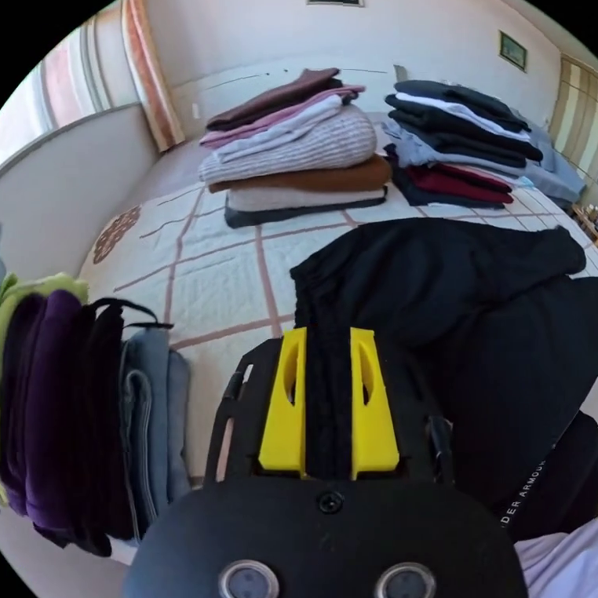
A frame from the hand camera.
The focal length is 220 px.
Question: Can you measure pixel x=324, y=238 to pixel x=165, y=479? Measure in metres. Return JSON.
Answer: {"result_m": 0.528}

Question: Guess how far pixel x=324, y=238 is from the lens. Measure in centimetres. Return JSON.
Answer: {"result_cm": 50.6}

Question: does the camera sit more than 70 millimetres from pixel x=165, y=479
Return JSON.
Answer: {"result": true}

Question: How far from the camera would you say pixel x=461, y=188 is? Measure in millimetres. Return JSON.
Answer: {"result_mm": 523}

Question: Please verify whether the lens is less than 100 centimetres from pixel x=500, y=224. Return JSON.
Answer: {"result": true}

